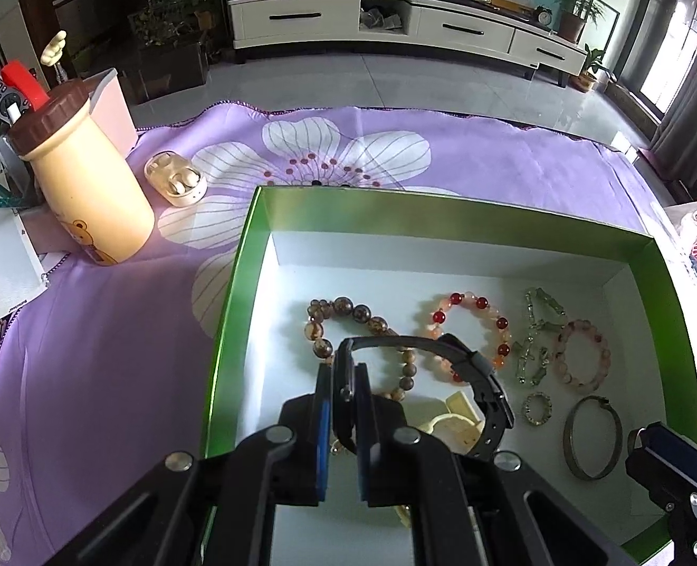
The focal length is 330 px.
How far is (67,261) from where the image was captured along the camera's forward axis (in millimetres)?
207

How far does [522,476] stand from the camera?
57 mm

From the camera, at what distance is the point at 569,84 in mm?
1545

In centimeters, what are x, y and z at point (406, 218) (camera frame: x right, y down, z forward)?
(3.1, -3.4, 16.8)

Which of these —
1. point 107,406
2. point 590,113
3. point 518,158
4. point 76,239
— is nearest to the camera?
point 107,406

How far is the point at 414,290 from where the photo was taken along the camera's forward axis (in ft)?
0.681

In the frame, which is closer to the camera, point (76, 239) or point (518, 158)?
point (76, 239)

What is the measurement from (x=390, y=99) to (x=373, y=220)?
1206 mm

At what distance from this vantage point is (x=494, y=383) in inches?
4.46

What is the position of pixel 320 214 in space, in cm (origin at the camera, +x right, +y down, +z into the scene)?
(-1.5, -3.6, 16.8)

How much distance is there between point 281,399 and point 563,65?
2.278 meters

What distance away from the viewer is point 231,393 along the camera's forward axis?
0.121 m

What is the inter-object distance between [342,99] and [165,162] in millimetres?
1082

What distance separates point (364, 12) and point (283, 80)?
0.573 meters

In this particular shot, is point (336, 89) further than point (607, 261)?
Yes

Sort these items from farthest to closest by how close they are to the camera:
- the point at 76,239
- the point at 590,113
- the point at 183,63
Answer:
1. the point at 590,113
2. the point at 183,63
3. the point at 76,239

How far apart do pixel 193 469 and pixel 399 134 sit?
310 millimetres

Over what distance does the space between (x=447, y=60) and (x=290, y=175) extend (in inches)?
67.97

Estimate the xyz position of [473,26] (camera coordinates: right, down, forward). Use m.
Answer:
(0.650, -1.316, 1.181)

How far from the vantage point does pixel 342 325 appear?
0.194m

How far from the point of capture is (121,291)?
198 mm

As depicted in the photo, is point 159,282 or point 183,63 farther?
point 183,63

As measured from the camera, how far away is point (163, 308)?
194 mm
